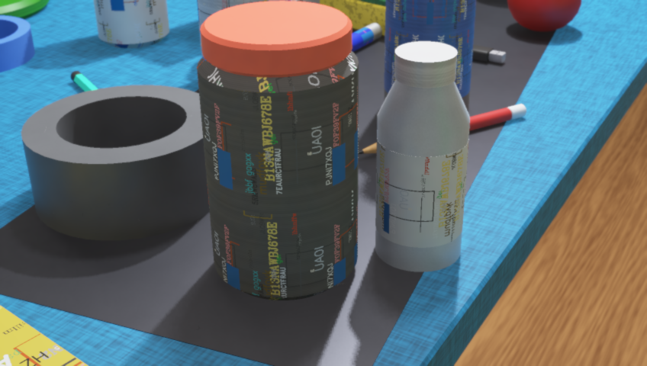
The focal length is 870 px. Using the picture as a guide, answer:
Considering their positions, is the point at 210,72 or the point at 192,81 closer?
the point at 210,72

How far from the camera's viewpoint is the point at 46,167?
0.476 metres

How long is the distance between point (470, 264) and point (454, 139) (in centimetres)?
7.5

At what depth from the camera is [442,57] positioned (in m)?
0.414

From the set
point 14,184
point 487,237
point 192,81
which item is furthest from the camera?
point 192,81

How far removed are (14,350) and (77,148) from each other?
0.483ft

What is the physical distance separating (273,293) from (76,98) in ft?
0.682

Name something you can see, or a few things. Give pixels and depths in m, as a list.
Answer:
- battery (366, 36): 0.764 m
- jar (281, 146): 0.387 m

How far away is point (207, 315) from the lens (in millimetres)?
424

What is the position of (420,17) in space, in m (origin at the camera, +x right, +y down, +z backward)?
(0.066, -0.112, -0.588)

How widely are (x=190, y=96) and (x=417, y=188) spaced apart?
183 mm

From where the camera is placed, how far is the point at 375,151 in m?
0.573

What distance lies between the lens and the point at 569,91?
673 mm

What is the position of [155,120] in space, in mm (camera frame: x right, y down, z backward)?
(-107, -40, -554)

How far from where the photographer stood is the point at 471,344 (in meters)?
1.484

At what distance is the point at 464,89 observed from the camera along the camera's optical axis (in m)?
0.623

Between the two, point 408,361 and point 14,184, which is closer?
point 408,361

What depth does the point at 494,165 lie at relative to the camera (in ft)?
1.847
